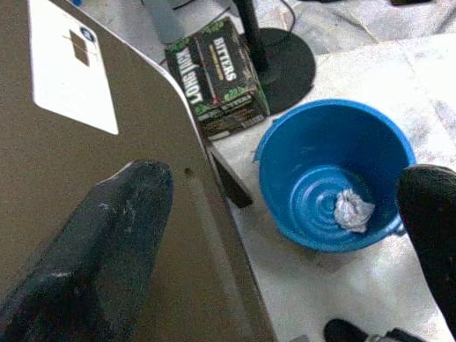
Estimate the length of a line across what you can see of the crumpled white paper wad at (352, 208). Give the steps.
Real size ≈ 8.2 cm
Endpoints: (345, 229), (358, 194)
Size in pixels = sqrt((358 - 345)^2 + (229 - 194)^2) = 37 px
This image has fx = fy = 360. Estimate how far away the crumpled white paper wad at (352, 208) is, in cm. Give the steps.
Distance = focal length * real size / size in pixels = 360 * 8.2 / 37 = 79.8 cm
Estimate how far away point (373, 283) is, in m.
0.740
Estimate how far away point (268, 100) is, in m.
0.933
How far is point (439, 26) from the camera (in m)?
0.952
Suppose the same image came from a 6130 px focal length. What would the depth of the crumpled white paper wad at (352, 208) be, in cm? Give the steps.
Distance = focal length * real size / size in pixels = 6130 * 8.2 / 37 = 1358.5 cm
